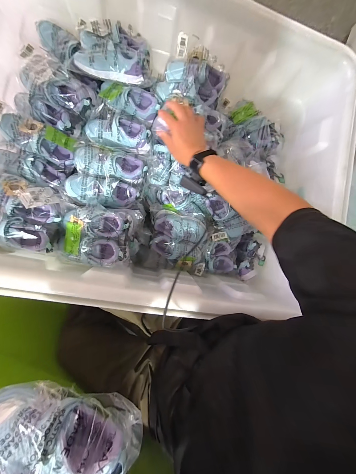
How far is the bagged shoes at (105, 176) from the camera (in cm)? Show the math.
Edge pixels: (64, 183), (144, 183)
Physical size ≈ 21.4 cm
Size in the image = 144 - 64 = 80 px
Focal length ≈ 190 px
Depth = focal length × physical size / size in the image = 190 × 21.4 / 80 = 50.8 cm
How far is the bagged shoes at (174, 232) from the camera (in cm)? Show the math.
Edge pixels: (150, 245), (205, 245)
Physical size ≈ 17.7 cm
Size in the image = 205 - 150 = 55 px
Depth = focal length × physical size / size in the image = 190 × 17.7 / 55 = 61.1 cm
